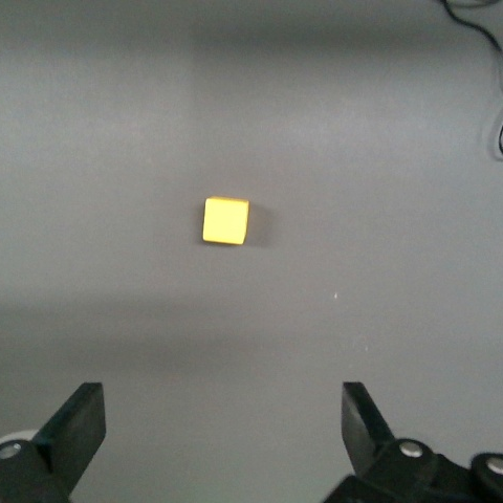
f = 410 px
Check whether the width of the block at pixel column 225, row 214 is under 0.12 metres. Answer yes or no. yes
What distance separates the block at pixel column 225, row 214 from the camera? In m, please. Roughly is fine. about 0.50 metres
